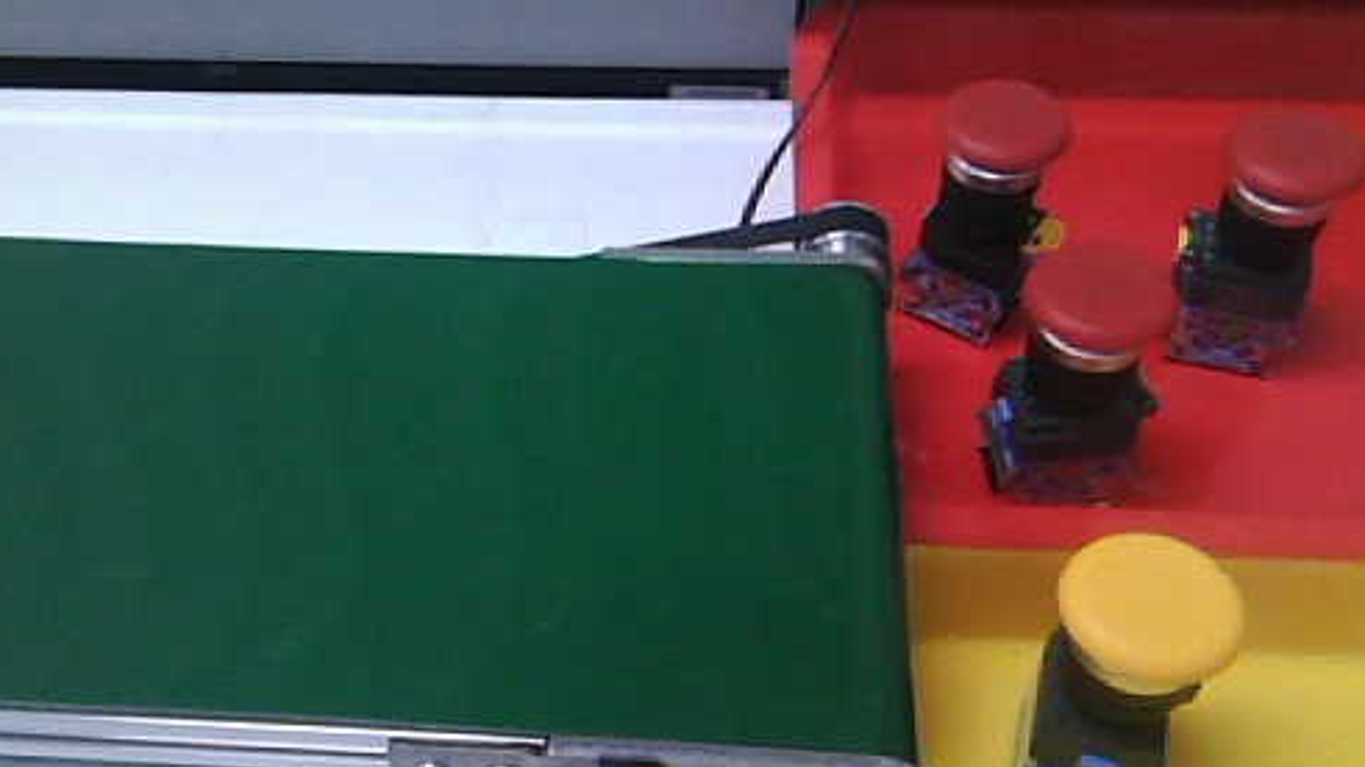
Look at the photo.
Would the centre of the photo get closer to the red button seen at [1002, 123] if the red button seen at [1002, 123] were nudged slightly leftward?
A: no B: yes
B
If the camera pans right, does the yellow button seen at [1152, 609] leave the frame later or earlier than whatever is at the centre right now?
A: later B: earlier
A
